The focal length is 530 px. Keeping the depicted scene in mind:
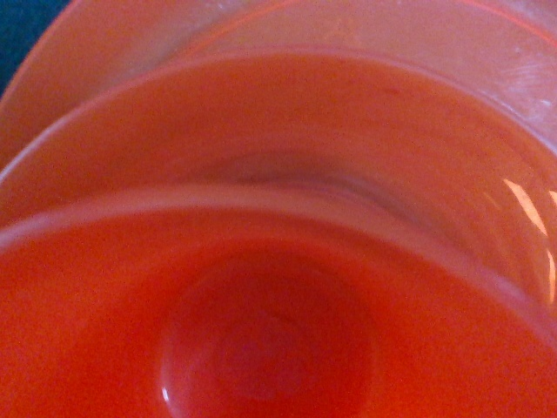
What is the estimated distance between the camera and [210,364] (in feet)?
0.422

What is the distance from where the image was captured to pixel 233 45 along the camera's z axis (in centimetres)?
12.9

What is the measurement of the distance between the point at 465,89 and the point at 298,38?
4.2 centimetres

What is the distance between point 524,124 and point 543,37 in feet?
0.071

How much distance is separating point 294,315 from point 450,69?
7.0 cm

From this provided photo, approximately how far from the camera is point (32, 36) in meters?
0.132

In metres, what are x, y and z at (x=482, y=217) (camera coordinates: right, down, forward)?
(0.049, 0.002, 0.128)

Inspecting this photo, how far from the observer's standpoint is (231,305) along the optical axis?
0.129 metres

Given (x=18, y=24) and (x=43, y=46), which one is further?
(x=18, y=24)

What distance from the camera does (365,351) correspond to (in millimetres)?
128

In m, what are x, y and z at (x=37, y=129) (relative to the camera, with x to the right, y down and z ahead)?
(-0.054, -0.018, 0.119)

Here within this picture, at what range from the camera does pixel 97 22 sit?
11.5cm

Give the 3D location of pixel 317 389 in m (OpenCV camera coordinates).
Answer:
(0.009, 0.043, 0.128)

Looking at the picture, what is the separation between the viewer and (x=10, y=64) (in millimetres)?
132

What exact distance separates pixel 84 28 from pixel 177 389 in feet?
0.280

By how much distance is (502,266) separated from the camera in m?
0.128

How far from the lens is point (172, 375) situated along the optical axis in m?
0.129

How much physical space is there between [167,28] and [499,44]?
0.079 m
